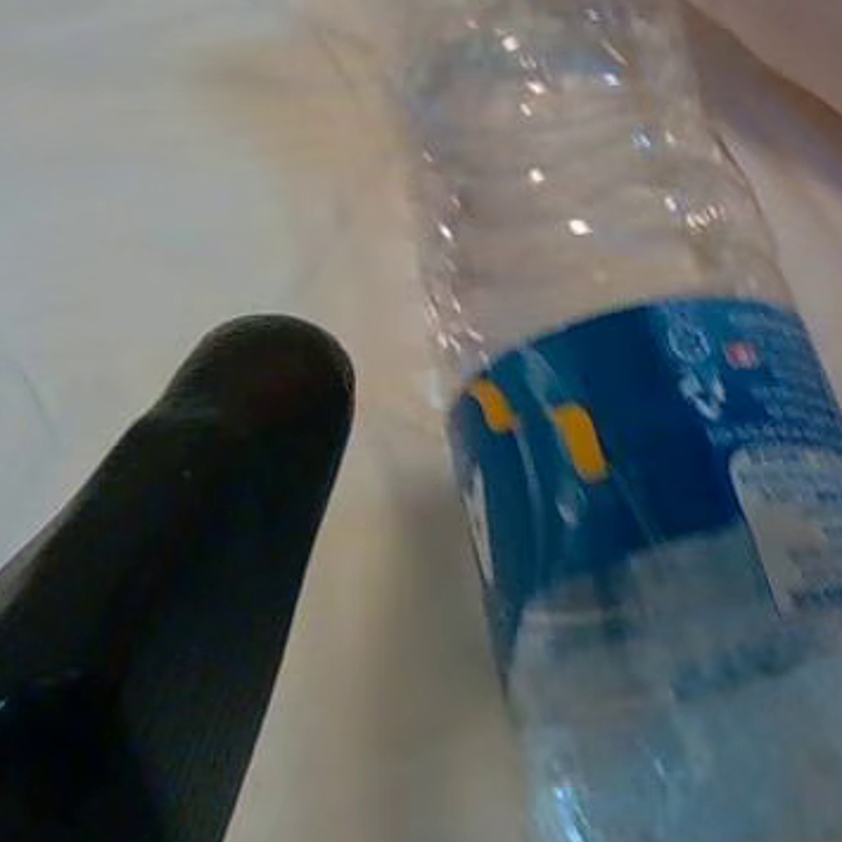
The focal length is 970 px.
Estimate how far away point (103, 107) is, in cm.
22.3
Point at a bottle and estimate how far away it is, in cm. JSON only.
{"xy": [715, 660], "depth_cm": 11.6}
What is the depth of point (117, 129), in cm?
22.0
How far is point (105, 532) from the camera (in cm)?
6.4
